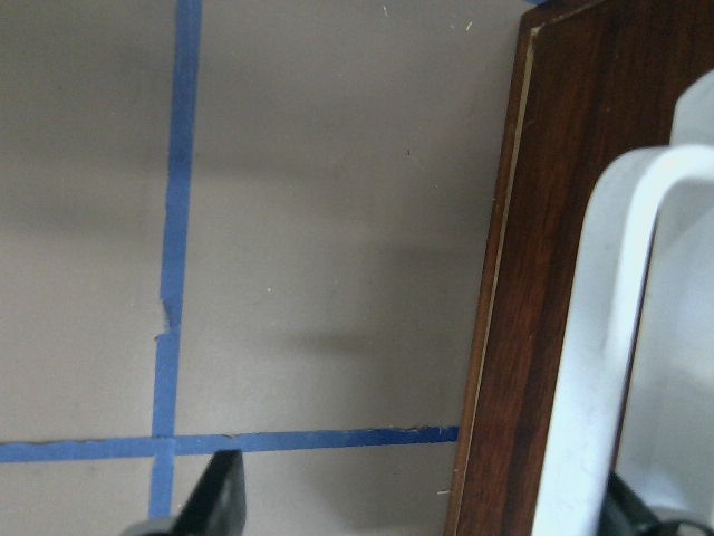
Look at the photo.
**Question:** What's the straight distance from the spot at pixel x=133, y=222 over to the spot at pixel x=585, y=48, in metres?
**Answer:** 0.215

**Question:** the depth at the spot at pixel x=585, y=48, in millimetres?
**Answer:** 229

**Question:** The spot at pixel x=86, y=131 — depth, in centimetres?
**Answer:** 21.6

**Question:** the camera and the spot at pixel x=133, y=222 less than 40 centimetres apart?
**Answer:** Yep.

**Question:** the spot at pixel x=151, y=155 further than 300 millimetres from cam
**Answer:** Nope.

